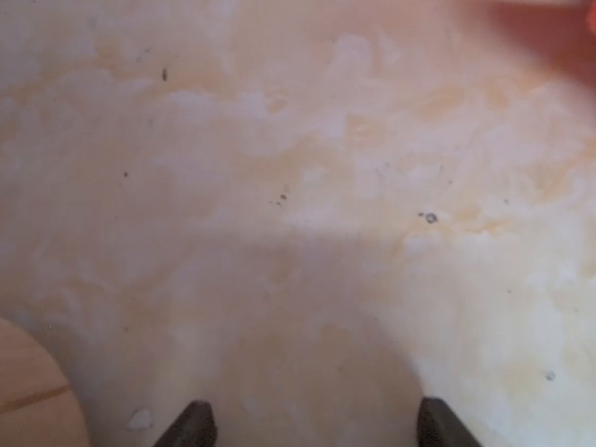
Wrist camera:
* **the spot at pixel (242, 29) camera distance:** 12.7 cm.
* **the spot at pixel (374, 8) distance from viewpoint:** 12.6 cm.
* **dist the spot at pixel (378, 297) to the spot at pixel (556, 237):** 5.7 cm.
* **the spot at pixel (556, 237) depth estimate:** 10.6 cm.
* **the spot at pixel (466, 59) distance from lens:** 12.0 cm.
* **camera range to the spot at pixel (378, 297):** 10.6 cm.
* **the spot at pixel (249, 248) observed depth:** 11.1 cm.
